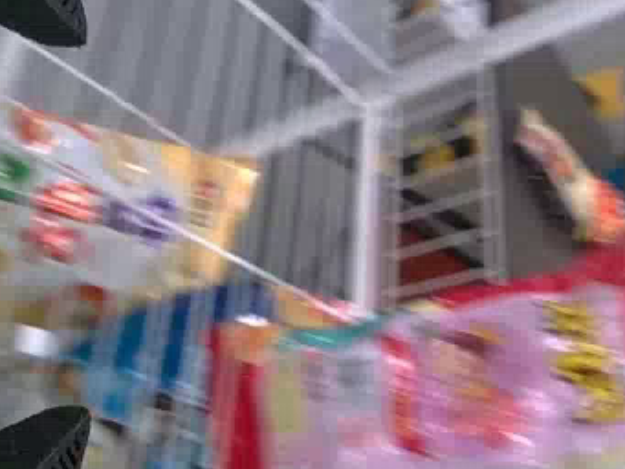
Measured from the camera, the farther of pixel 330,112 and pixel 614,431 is pixel 330,112.
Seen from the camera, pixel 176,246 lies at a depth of 55 cm.
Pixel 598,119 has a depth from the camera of 181 cm.
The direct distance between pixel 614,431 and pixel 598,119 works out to 167 cm.
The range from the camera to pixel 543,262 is 125 cm.
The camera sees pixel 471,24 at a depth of 196 cm.
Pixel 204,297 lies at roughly 48 cm from the camera.
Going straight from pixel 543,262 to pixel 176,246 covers 87 cm.
